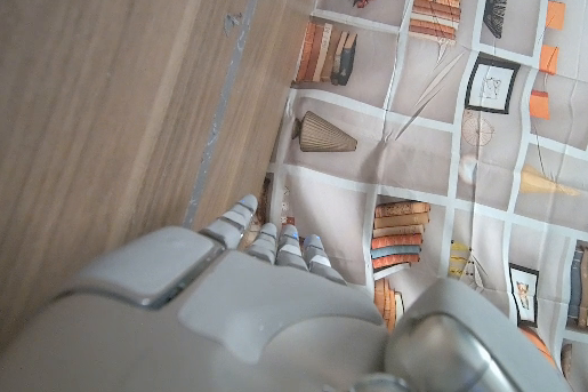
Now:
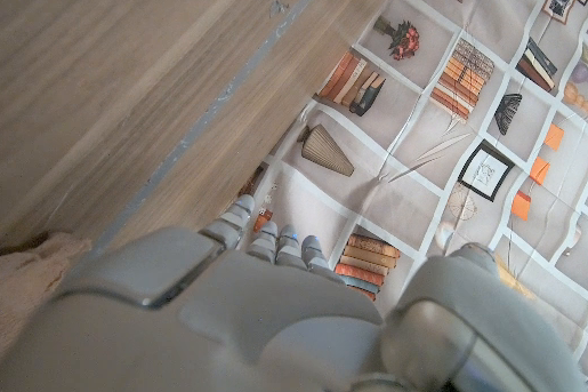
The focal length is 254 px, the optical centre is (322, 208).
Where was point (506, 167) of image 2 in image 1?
[512, 71]
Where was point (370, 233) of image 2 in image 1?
[394, 198]
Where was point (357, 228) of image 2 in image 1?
[380, 197]
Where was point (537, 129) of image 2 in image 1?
[534, 15]
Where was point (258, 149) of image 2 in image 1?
[259, 163]
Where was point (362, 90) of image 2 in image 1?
[337, 57]
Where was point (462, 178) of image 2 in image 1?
[469, 103]
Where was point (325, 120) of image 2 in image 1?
[312, 104]
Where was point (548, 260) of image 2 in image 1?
[584, 149]
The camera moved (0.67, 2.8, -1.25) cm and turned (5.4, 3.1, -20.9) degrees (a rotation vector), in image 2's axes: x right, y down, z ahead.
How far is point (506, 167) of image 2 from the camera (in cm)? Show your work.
In image 1: (512, 71)
Lens distortion: small, but non-square pixels can throw off triangulation
Depth by eye ≈ 59.9 cm
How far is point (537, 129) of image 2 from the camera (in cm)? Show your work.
In image 1: (534, 15)
Lens distortion: small, but non-square pixels can throw off triangulation
Depth by eye ≈ 61.9 cm
